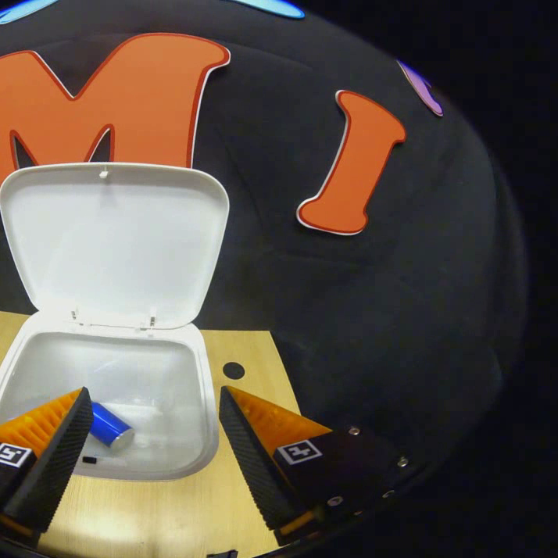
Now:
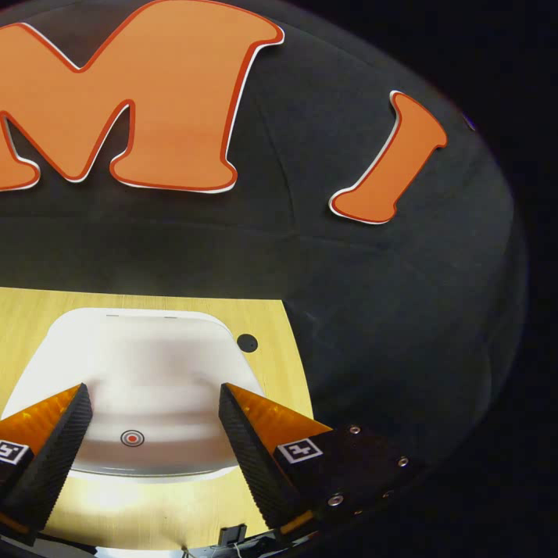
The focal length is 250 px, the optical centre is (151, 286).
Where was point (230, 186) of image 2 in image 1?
hidden
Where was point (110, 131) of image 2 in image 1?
[95, 152]
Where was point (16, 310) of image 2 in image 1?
[5, 331]
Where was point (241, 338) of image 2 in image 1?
[227, 365]
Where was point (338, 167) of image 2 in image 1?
[298, 176]
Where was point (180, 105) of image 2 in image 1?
[151, 131]
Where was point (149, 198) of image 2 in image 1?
hidden
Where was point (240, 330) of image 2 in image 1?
[226, 359]
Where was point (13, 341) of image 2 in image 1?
out of view
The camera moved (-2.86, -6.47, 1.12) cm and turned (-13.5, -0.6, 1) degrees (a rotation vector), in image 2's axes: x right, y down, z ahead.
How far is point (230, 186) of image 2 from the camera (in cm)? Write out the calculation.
Match in image 1: hidden, so can't triangulate
Depth ~ 26.2 cm
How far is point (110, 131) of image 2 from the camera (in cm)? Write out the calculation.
Match in image 1: (95, 152)
Lens distortion: too large to triangulate
Depth ~ 20.3 cm
